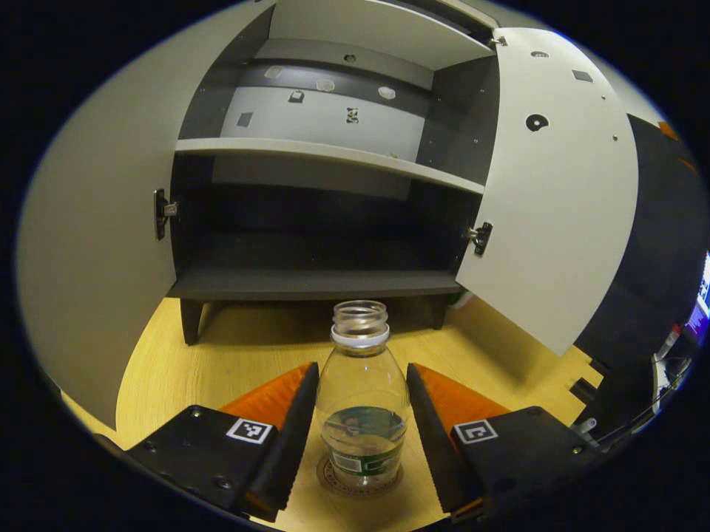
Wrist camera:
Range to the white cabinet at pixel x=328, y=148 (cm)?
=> around 23.6 cm
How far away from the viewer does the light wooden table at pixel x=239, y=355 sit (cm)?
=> around 29.2 cm
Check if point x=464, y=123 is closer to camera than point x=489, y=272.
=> no
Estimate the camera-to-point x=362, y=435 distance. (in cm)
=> around 10.4 cm
